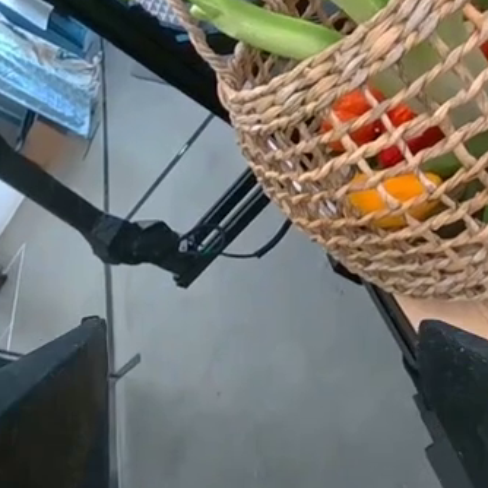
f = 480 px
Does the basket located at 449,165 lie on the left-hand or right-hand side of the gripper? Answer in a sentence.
Horizontally, the basket located at 449,165 is offset from the gripper to the right.
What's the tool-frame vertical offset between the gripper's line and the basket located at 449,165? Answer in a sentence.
In the tool frame, the up-or-down offset from the tool line to the basket located at 449,165 is 6 mm up.
